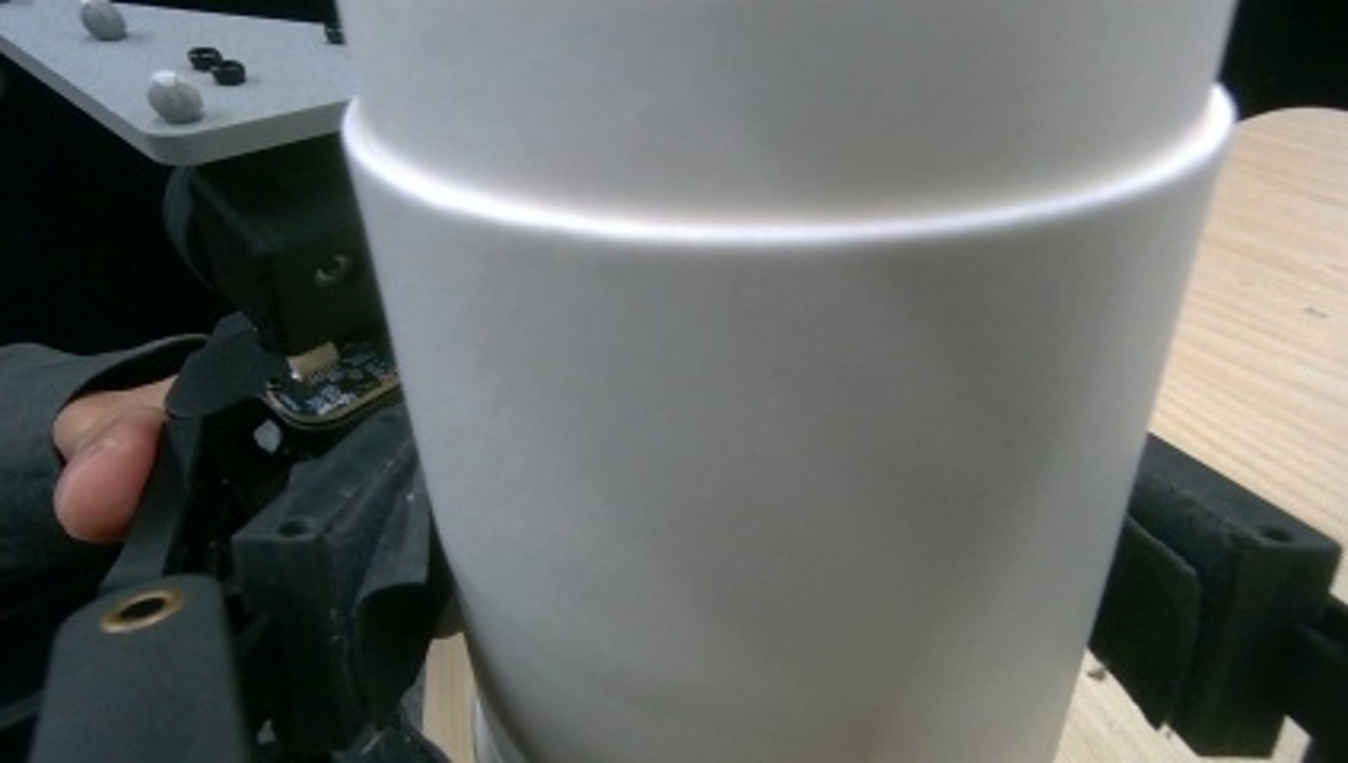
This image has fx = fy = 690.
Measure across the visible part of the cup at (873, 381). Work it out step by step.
True size ≈ 6.1 cm
Edges: (405, 381), (1158, 381)
Size in the image = 1158 − 405 = 753 px
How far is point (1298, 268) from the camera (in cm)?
34.1
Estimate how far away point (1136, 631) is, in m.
0.073
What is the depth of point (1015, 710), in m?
0.065
